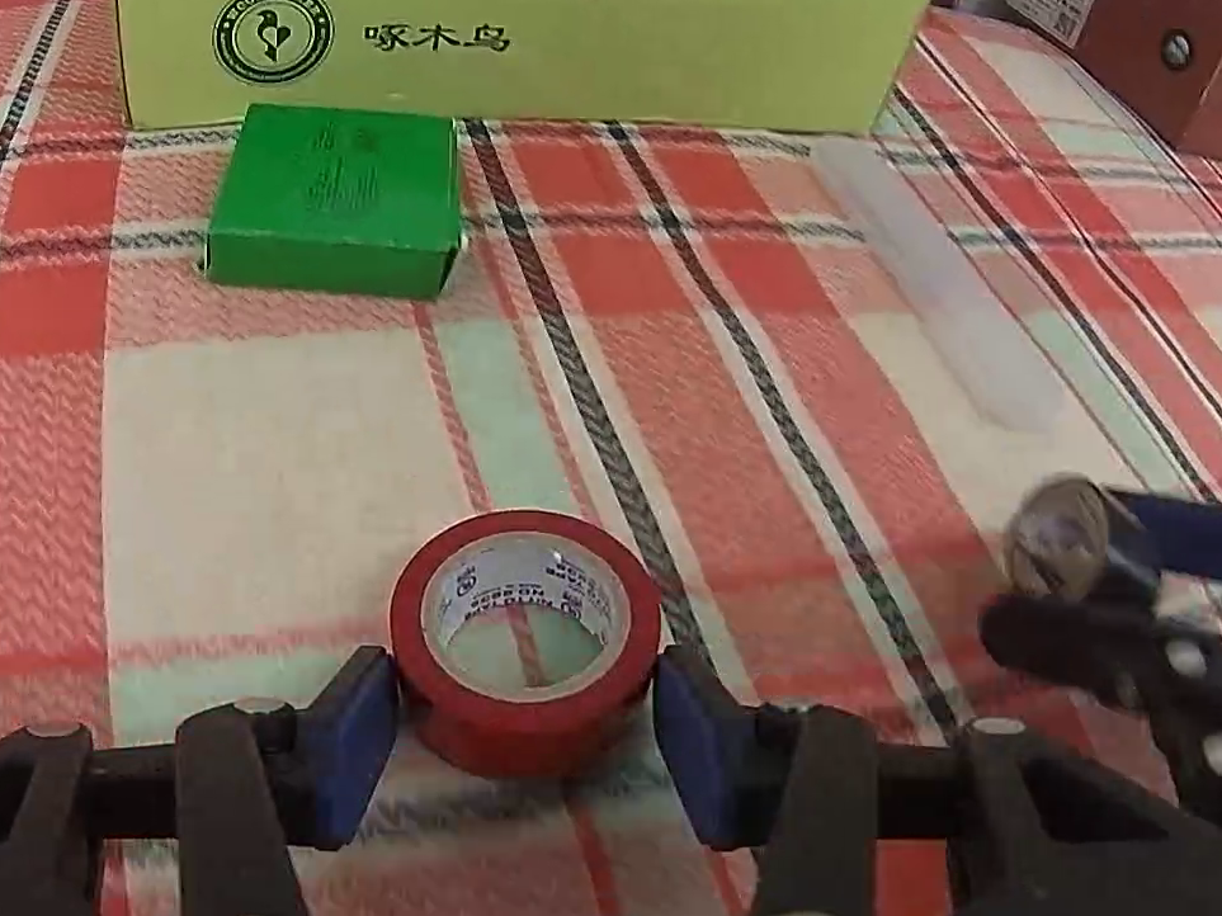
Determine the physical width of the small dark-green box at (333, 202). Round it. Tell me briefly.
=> Close to 6cm.
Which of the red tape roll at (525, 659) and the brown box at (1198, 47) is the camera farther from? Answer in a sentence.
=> The brown box is the more distant one.
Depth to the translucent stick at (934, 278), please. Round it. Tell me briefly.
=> Looks like 29cm.
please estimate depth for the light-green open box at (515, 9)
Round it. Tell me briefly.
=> Maybe 27cm.
